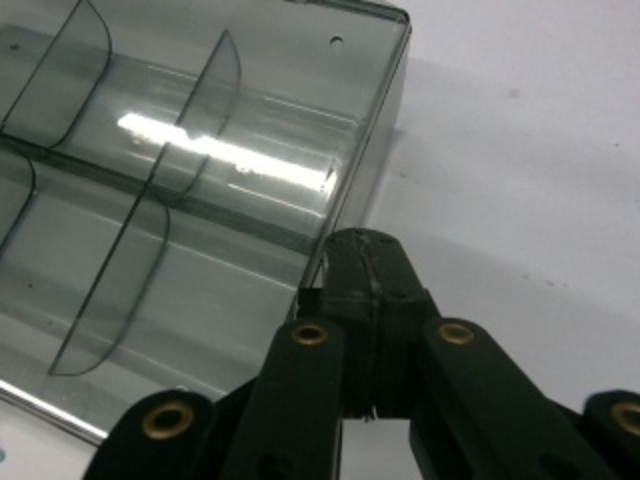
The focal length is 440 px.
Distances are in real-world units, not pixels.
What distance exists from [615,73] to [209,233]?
156mm

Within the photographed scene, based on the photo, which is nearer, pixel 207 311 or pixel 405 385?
pixel 405 385

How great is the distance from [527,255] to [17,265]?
179 mm

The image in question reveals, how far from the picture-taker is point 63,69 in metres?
0.182

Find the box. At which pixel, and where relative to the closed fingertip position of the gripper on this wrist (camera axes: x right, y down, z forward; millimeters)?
(147, 201), offset (-73, -21, 48)

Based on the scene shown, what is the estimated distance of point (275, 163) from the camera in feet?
0.521

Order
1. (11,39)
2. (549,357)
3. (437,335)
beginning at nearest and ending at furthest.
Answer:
(437,335), (549,357), (11,39)

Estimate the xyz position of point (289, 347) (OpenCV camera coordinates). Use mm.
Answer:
(-5, 17, 69)

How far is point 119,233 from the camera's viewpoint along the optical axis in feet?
0.507

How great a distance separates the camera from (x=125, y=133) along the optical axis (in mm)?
170

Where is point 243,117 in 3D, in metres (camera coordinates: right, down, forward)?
(-0.029, -0.047, 0.166)

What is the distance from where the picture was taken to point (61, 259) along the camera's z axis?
157 mm

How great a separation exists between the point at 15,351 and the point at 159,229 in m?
0.062

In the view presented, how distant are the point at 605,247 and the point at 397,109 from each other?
0.272 feet

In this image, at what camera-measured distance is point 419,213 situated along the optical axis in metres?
0.147

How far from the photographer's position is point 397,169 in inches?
6.01

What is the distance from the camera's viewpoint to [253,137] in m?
0.163

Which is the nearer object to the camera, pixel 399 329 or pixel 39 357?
pixel 399 329
